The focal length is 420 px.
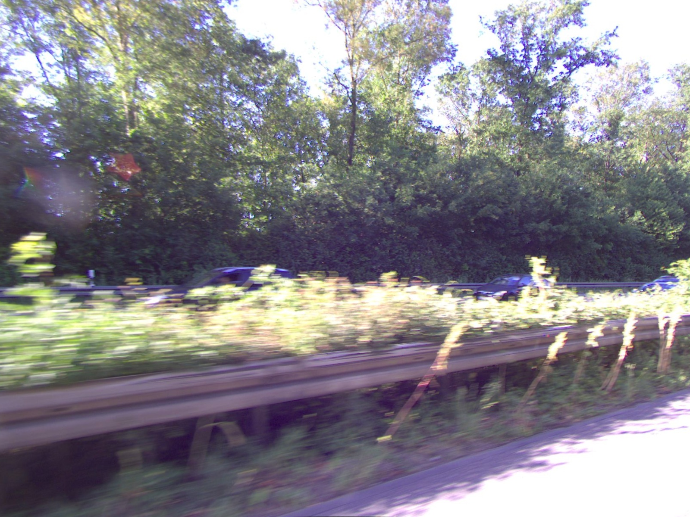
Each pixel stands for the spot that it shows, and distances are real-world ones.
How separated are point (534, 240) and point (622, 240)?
12.2 metres

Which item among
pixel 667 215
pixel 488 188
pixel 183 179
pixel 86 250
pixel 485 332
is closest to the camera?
pixel 485 332

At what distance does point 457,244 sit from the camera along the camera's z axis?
92.9ft

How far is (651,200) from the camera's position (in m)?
40.2

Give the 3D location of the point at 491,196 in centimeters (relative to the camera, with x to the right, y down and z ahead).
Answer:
(968, -392, 2800)

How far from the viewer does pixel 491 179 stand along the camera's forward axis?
27.0 metres

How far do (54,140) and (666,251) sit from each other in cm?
4932

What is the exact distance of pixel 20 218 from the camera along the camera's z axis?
54.7ft

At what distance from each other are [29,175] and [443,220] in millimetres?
21261

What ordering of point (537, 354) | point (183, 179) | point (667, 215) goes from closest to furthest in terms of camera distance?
point (537, 354), point (183, 179), point (667, 215)

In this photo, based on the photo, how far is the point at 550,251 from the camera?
3260 cm

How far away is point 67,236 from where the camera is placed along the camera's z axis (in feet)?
56.5

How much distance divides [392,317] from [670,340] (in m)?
6.07

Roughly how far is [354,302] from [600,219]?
38641 millimetres

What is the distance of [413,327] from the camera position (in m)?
3.90

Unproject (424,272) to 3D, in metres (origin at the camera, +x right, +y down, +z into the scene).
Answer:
(4.99, 0.85, 26.74)

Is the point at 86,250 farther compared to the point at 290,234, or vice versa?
the point at 290,234

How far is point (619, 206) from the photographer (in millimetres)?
40006

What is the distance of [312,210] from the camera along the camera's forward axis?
77.2 feet

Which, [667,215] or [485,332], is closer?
[485,332]

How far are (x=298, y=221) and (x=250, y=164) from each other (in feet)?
25.4

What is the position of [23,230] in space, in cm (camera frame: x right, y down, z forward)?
(-1262, -104, 1676)

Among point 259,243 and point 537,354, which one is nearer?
point 537,354
